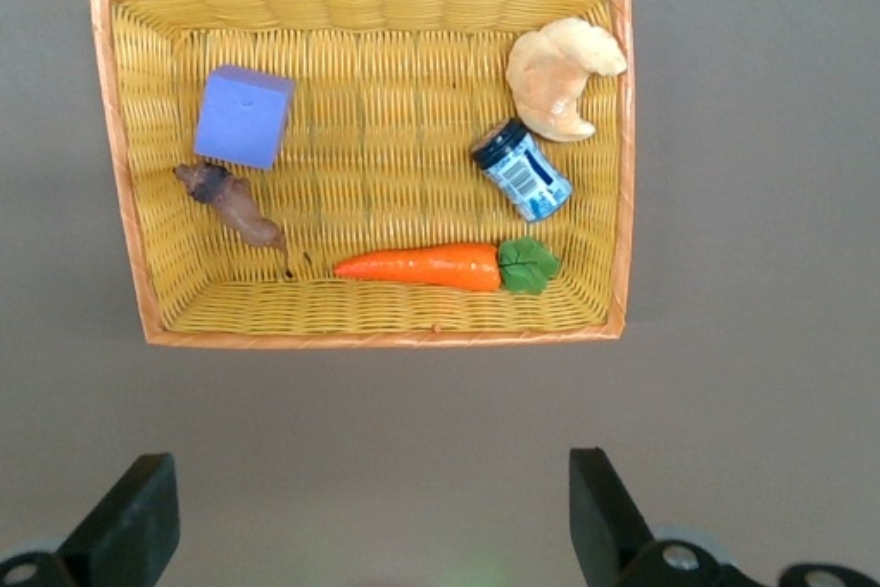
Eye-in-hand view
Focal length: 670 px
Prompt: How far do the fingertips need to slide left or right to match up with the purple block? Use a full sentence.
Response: For the fingers to line up with the purple block, the hand should shift 11.3 centimetres to the left.

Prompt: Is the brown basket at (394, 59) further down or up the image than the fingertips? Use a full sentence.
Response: The brown basket at (394, 59) is further up in the image.

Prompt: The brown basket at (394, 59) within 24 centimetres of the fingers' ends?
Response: nope

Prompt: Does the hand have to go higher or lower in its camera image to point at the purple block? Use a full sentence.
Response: In my own camera frame, to point at the purple block I have to go up.

